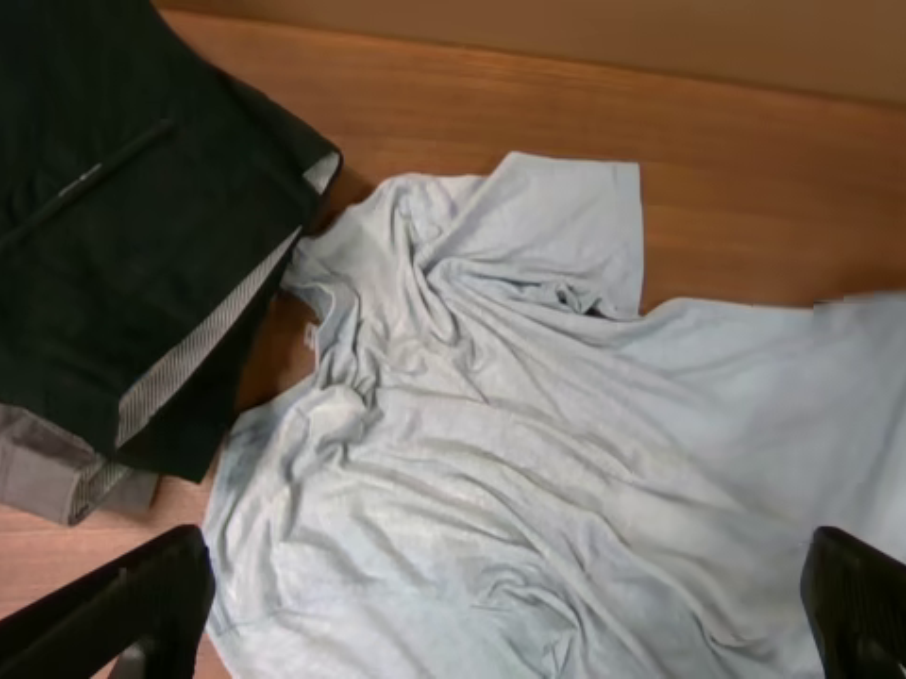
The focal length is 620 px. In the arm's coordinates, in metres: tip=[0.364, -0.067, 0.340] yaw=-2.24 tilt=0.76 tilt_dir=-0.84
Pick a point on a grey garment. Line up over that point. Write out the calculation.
Grey garment: at (525, 498)
Spot straight below the gripper: (426, 531)
Gap right in the image: about 0.070 m
Gap up in the image: about 0.022 m
Image right, in the arm's axes = (cos(yaw), sin(yaw)) = (cos(-2.24), sin(-2.24)) = (-0.620, -0.784)
Image up, in the arm's axes = (-sin(yaw), cos(yaw)) = (0.784, -0.620)
Move = gap right * image right + gap up * image up = 0.070 * (-0.620, -0.784) + 0.022 * (0.784, -0.620) = (-0.026, -0.069) m
Target = tip + move = (0.364, -0.067) + (-0.026, -0.069) = (0.338, -0.136) m
Length of the move = sqrt((-0.026)^2 + (-0.069)^2) = 0.074 m
Lined up already (within 0.02 m)? 0.074 >= 0.02, so no
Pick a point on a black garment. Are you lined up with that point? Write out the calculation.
Black garment: at (110, 191)
Spot straight below the gripper: (426, 531)
Gap right in the image: about -0.190 m
Gap up in the image: about 0.182 m
Image right, in the arm's axes = (cos(yaw), sin(yaw)) = (cos(-2.24), sin(-2.24)) = (-0.620, -0.784)
Image up, in the arm's axes = (-sin(yaw), cos(yaw)) = (0.784, -0.620)
Move = gap right * image right + gap up * image up = -0.190 * (-0.620, -0.784) + 0.182 * (0.784, -0.620) = (0.260, 0.036) m
Target = tip + move = (0.364, -0.067) + (0.260, 0.036) = (0.624, -0.031) m
Length of the move = sqrt(0.260^2 + 0.036^2) = 0.262 m
Lined up (within 0.02 m)? 0.262 >= 0.02, so no
